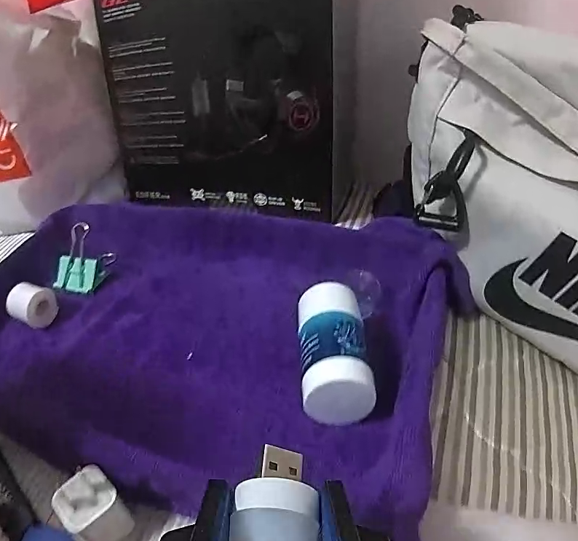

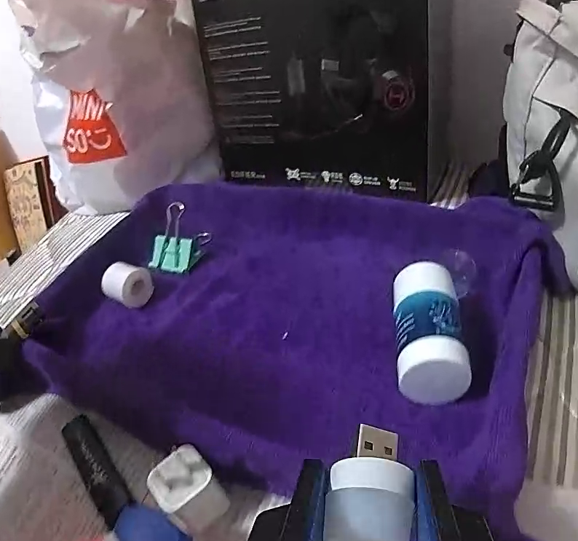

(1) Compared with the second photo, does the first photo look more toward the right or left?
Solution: right
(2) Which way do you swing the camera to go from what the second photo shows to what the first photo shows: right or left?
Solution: right
